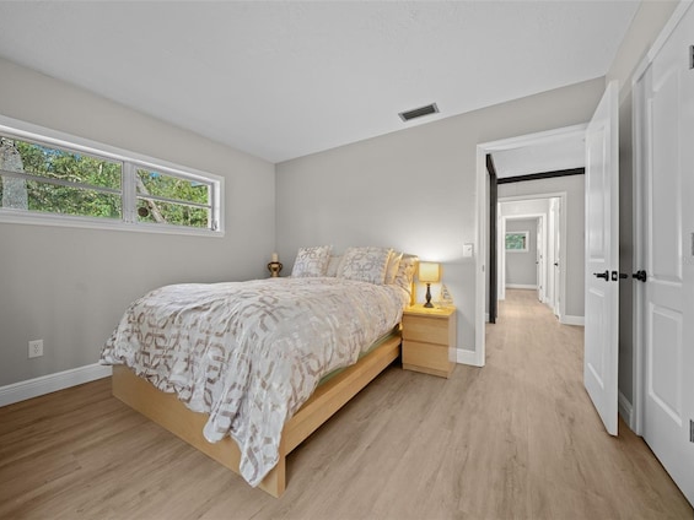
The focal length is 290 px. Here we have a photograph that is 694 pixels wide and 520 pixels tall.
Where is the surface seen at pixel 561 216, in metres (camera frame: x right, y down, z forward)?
(3.44, -0.70, 4.87)

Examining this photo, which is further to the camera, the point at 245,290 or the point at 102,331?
the point at 102,331

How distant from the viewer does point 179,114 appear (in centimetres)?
274

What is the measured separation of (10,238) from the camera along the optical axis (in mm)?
1913

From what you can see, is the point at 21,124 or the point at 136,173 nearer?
the point at 21,124

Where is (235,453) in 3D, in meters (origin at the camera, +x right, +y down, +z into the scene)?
(-0.54, 0.92, 1.33)

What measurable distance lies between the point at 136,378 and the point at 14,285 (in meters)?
1.20

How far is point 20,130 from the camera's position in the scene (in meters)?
1.97

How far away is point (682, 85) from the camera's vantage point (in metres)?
1.33

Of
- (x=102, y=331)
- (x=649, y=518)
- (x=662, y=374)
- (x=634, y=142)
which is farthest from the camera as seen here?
(x=102, y=331)

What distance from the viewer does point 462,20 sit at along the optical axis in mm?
1792

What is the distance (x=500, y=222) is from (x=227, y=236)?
5.96 metres

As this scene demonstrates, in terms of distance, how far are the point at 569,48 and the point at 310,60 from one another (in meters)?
1.80

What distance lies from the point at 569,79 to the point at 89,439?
4.22m

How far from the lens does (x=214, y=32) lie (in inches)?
70.1

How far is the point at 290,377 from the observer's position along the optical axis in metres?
1.26

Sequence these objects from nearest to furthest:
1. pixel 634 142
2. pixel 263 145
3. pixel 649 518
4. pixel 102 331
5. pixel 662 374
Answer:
pixel 649 518 → pixel 662 374 → pixel 634 142 → pixel 102 331 → pixel 263 145

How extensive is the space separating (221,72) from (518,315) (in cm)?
553

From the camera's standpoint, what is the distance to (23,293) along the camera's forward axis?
1.97 metres

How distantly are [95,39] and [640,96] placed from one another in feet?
11.1

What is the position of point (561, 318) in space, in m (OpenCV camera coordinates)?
(3.27, 0.90, 4.63)

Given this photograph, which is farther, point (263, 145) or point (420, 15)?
point (263, 145)

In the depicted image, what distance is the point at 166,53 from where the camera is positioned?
1.93 metres
